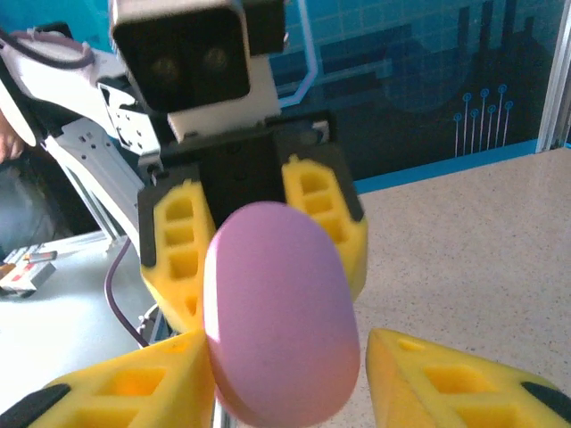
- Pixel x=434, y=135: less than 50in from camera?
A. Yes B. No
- A
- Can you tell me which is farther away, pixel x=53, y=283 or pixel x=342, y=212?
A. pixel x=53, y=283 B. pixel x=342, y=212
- A
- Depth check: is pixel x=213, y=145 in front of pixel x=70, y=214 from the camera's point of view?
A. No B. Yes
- B
